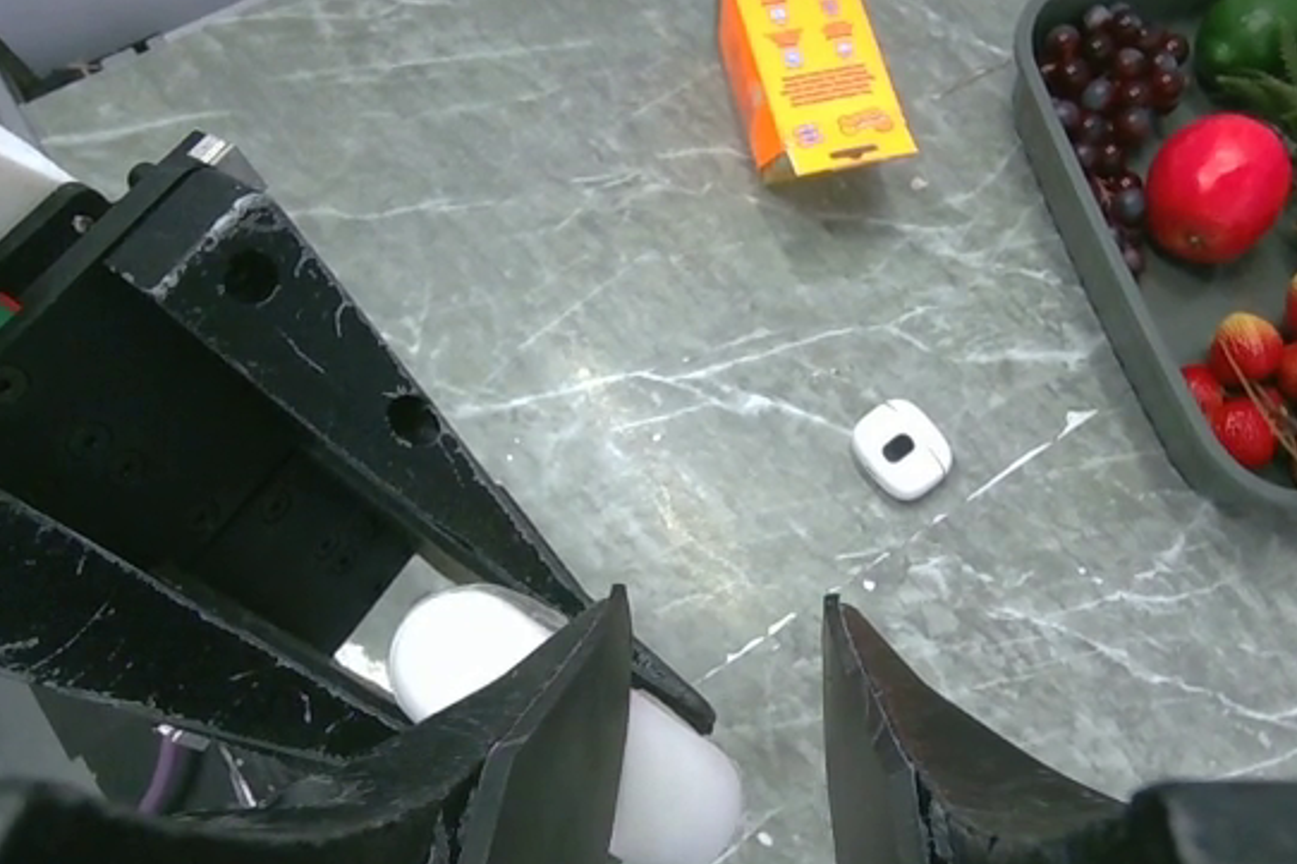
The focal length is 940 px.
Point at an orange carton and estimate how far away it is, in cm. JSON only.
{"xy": [814, 94], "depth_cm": 51.7}
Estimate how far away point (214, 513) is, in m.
0.16
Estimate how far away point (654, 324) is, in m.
0.55
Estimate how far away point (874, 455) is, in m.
0.51
